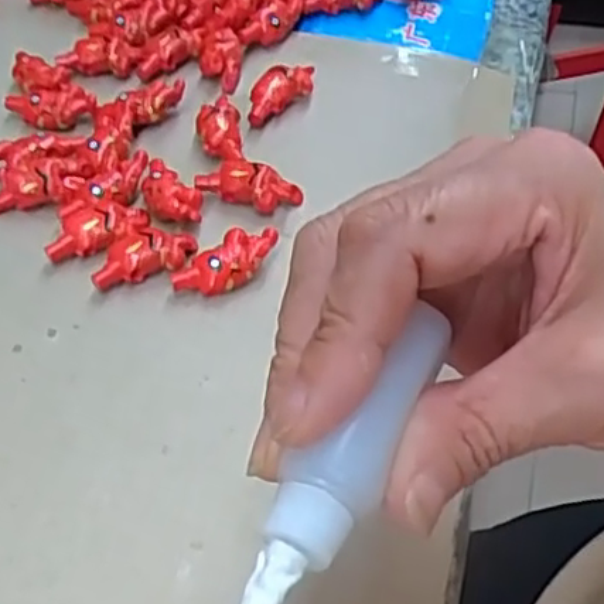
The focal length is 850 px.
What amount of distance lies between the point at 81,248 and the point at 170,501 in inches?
4.31

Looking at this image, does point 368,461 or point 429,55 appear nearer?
point 368,461

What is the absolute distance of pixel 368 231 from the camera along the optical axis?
0.562 feet

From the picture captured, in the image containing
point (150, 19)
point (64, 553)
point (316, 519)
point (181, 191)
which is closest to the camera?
point (316, 519)

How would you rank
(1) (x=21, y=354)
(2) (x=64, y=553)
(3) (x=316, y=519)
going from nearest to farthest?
(3) (x=316, y=519) → (2) (x=64, y=553) → (1) (x=21, y=354)

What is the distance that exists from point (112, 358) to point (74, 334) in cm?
1.9

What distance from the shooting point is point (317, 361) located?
6.73 inches

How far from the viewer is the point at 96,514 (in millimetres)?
268

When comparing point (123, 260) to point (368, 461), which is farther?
point (123, 260)

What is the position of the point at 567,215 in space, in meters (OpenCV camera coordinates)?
(0.055, -0.018, 0.179)

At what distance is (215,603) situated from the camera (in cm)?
25.3

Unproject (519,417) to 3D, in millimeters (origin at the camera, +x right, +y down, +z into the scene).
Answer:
(46, 24, 179)

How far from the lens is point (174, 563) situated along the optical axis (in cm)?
26.0

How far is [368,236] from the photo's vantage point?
6.74 inches

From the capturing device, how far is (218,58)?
39.0 cm

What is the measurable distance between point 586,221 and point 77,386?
7.29 inches

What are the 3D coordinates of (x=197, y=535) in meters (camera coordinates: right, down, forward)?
(-0.033, 0.073, 0.265)

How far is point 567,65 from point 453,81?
1052 mm

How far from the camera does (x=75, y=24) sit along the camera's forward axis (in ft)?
1.404

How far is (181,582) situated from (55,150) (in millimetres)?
191

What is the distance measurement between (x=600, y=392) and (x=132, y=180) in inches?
8.76

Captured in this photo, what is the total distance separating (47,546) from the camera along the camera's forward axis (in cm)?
26.1

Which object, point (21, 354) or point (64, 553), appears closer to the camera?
point (64, 553)
